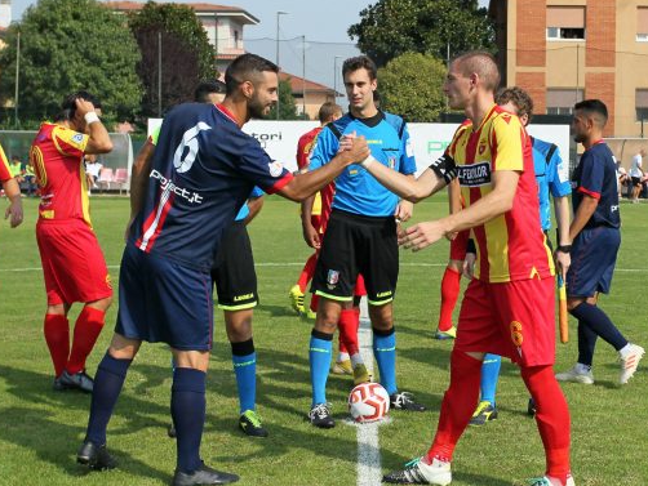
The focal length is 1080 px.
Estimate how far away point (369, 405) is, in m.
6.82
